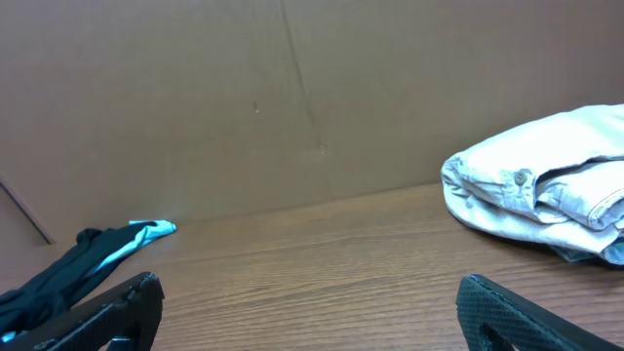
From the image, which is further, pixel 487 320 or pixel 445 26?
pixel 445 26

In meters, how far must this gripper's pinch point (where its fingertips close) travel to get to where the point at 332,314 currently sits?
0.306

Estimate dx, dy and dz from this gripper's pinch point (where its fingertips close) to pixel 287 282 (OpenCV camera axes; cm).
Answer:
(-3.1, 11.9, 35.6)

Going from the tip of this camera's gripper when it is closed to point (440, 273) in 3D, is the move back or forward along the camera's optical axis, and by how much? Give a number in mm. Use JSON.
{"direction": "forward", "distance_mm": 289}

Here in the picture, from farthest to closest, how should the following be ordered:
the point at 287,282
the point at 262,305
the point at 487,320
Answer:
the point at 287,282 > the point at 262,305 > the point at 487,320

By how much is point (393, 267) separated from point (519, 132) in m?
0.281

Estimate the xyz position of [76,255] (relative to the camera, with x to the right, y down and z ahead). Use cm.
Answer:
(-51.5, 18.1, 69.3)

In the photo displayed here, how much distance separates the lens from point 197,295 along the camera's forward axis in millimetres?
476

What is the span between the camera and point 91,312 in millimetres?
67

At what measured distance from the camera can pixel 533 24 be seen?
480 mm

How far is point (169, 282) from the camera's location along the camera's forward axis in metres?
0.533

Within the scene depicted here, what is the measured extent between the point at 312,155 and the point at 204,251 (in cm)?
27.8

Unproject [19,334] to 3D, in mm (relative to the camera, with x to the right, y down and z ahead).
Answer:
(-445, 247, 483)

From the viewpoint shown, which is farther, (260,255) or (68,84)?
(68,84)

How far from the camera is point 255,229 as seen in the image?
63.5 cm

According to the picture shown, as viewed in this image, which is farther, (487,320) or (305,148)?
(305,148)

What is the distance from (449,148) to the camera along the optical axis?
0.580m

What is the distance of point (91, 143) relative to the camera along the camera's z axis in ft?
2.279

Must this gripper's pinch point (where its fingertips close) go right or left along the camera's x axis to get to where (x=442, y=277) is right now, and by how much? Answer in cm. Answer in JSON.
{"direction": "right", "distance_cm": 16.0}

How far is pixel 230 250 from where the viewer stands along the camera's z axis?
1.906ft

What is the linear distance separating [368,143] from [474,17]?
26.1 centimetres

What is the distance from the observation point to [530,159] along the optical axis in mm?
374

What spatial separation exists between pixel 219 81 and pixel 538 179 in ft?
1.691

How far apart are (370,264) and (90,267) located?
1.777 ft

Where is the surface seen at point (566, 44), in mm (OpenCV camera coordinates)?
(399, -201, 485)

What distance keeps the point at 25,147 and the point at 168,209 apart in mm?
356

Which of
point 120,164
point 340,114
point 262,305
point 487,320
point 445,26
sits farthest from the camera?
point 120,164
